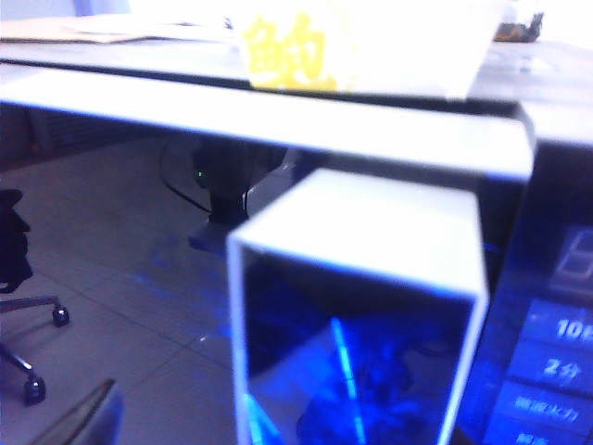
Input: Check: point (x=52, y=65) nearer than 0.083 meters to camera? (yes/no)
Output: no
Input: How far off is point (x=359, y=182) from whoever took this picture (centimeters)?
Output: 8.6 centimeters
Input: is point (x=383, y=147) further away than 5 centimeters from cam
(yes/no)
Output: yes
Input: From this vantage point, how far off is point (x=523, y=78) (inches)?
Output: 6.0 inches
